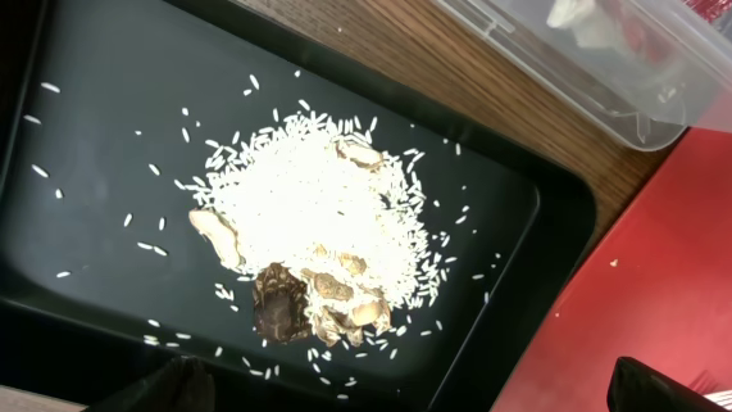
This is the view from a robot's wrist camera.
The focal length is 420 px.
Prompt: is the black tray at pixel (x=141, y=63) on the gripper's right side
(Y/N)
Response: N

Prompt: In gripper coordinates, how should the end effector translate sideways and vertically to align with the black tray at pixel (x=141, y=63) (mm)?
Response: left: 120 mm / up: 59 mm

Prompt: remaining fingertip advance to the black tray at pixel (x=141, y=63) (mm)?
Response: 127 mm

